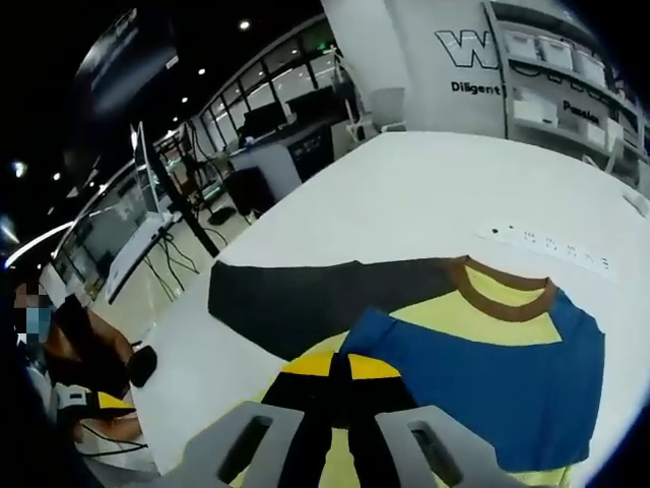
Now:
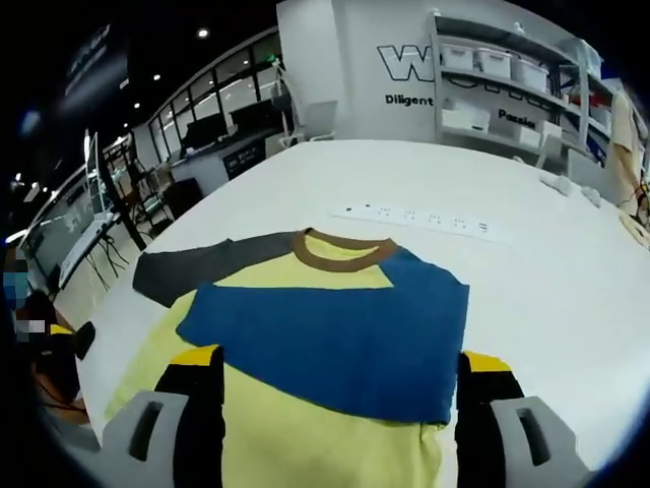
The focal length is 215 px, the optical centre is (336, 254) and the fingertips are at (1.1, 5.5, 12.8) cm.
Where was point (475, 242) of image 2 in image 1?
[604, 281]
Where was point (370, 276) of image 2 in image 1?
[541, 326]
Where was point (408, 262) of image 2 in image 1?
[567, 309]
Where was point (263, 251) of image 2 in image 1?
[414, 284]
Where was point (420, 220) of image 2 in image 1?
[562, 251]
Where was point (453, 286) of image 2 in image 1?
[597, 336]
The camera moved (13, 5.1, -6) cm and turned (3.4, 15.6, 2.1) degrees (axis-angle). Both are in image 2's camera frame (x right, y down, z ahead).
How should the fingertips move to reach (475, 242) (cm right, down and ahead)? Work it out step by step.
Same point in image 1: (604, 281)
Lens distortion: too large to triangulate
Estimated depth ≈ 26.2 cm
Right of the camera ≈ 20.0 cm
Down from the camera ≈ -1.8 cm
Offset = (right, down, depth) - fingertips = (20.0, -1.8, 26.2) - (1.1, 5.5, 12.8) = (18.9, -7.3, 13.4) cm
Is that point where the fingertips would close? no
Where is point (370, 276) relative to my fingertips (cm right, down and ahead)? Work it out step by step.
Same point in image 1: (541, 326)
Lens distortion: too large to triangulate
Estimated depth ≈ 23.8 cm
Right of the camera = (x - centre x) · depth / focal length = (370 - 336) · 23.8 / 215 = 3.8 cm
Down from the camera = (y - centre y) · depth / focal length = (276 - 254) · 23.8 / 215 = 2.4 cm
Offset = (right, down, depth) - fingertips = (3.8, 2.4, 23.8) - (1.1, 5.5, 12.8) = (2.7, -3.1, 11.0) cm
Is that point where the fingertips would close? no
